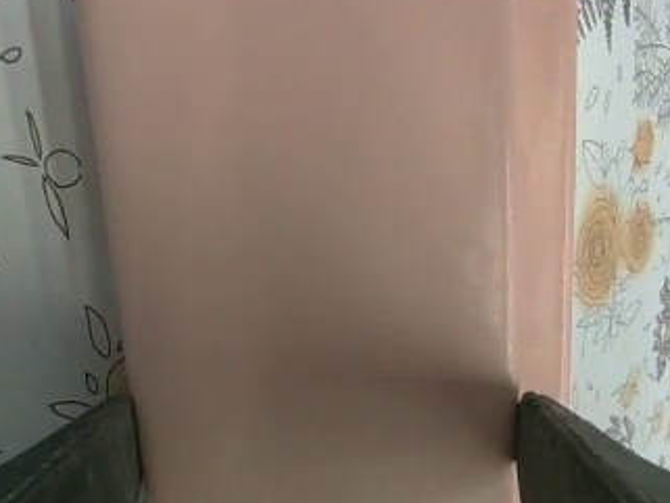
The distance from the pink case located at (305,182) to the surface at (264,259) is 0.6 in.
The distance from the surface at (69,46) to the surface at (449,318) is 3.1 in.
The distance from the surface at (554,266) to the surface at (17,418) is 3.8 in.
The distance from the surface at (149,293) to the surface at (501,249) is 2.3 in.
